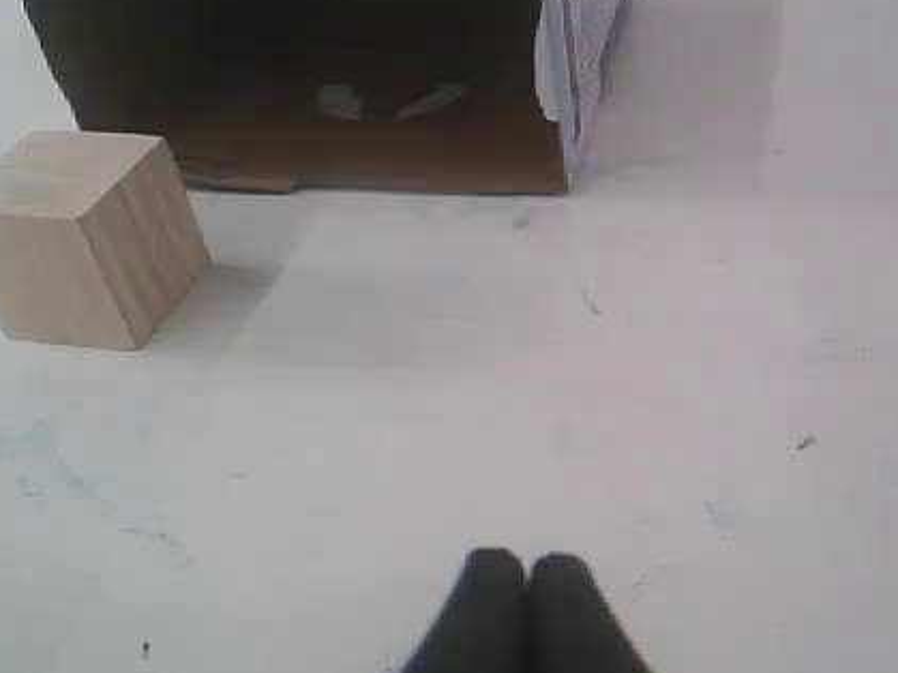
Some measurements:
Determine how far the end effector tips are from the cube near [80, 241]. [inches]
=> 12.4
